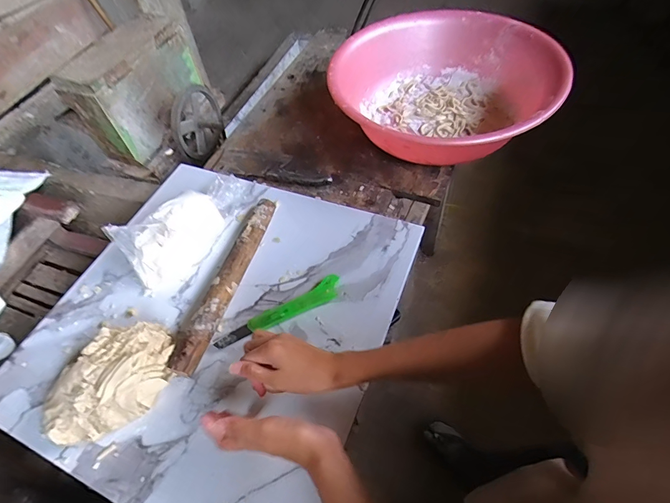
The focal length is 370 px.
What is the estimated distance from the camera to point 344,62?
727 millimetres

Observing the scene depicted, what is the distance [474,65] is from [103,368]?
87.7cm

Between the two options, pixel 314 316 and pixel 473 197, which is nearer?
pixel 314 316

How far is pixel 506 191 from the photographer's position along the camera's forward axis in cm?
171.3

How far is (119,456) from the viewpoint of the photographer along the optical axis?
44.8 cm

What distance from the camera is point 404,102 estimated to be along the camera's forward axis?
2.608ft

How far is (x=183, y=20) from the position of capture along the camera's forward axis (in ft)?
5.723

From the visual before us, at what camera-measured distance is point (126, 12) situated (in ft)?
5.190

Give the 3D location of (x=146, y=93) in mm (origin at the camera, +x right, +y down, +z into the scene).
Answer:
(-496, -417, 969)

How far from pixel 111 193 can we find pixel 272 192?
634 millimetres

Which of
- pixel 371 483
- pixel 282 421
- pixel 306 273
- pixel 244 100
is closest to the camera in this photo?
pixel 282 421

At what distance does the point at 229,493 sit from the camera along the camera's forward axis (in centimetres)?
41.6

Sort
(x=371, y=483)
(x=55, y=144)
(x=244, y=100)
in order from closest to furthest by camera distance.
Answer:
(x=371, y=483) → (x=55, y=144) → (x=244, y=100)

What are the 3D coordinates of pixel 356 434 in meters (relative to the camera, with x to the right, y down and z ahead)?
(0.065, 0.554, 1.122)

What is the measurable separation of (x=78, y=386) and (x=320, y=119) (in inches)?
24.46

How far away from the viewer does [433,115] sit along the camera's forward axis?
0.748m

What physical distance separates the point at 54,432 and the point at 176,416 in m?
0.135

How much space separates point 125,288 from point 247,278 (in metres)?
0.197

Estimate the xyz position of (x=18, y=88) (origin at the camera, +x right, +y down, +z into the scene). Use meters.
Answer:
(-1.192, -0.613, 1.383)

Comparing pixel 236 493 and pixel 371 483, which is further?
pixel 371 483

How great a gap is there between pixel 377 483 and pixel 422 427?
0.680 ft

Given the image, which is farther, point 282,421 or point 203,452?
point 203,452

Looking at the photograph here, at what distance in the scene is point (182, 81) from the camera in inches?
42.39
